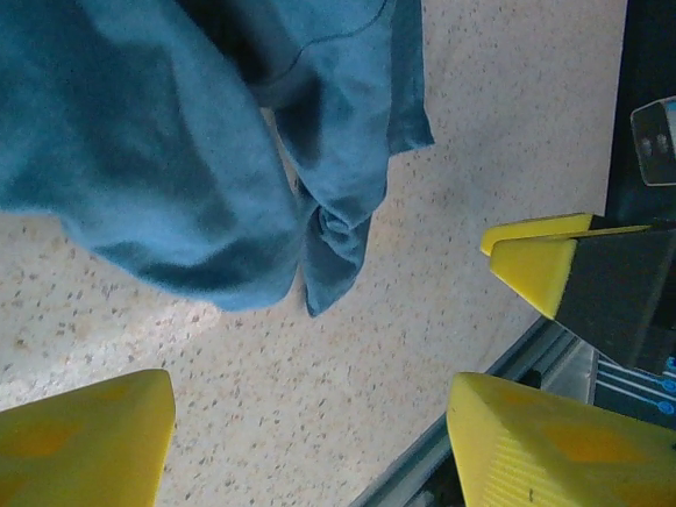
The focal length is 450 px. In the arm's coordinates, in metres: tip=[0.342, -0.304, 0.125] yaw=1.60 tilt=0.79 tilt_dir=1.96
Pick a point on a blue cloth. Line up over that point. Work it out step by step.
Blue cloth: pixel (102, 77)
Going straight down, the gripper lands at: (139, 286)
Gap right in the image ≈ -0.019 m
Gap up in the image ≈ 0.066 m
Image right, in the arm's axes = (cos(yaw), sin(yaw)) = (cos(1.60), sin(1.60)) = (-0.029, 1.000)
Image up, in the arm's axes = (-sin(yaw), cos(yaw)) = (-1.000, -0.029)
Move = gap right × image right + gap up × image up = -0.019 × (-0.029, 1.000) + 0.066 × (-1.000, -0.029) = (-0.065, -0.021) m
New position = tip + move = (0.342, -0.304) + (-0.065, -0.021) = (0.277, -0.325) m
Distance to move = √((-0.065)² + (-0.021)²) = 0.068 m
Lined up before moving (within 0.02 m)? 0.068 ≥ 0.02, so no
